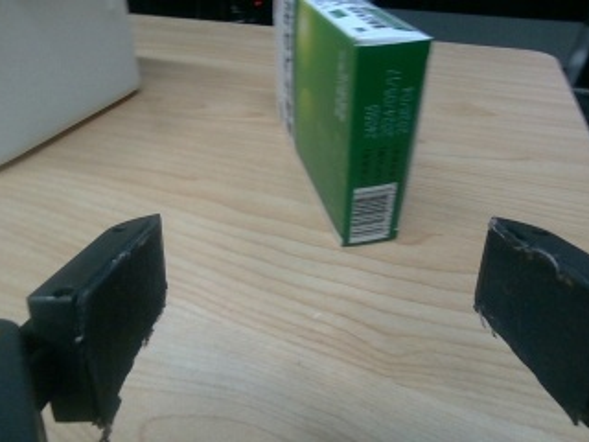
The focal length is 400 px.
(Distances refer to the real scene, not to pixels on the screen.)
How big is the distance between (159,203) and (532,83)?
341mm

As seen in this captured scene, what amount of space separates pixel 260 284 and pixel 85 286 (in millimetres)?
112

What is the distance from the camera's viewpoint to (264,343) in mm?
150

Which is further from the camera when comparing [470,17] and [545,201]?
[470,17]

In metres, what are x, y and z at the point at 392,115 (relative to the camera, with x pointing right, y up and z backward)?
(0.037, 0.040, -0.152)

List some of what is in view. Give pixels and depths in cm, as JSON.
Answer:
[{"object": "carton", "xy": [352, 111], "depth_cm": 14.9}]

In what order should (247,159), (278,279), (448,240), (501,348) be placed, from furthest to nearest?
1. (247,159)
2. (448,240)
3. (278,279)
4. (501,348)

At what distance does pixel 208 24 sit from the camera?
0.518 meters

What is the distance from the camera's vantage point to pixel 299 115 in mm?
227

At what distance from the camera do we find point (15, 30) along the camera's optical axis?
0.735 feet

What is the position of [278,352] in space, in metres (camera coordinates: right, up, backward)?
(-0.006, -0.049, -0.147)

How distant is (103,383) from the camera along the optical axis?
0.223 ft

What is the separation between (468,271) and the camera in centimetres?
18.1

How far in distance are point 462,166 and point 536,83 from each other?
7.14 inches

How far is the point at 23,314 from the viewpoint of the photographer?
159 mm

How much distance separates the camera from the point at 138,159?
0.825 ft

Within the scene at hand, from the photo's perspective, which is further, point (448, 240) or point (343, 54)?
point (448, 240)

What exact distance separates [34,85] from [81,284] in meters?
0.240
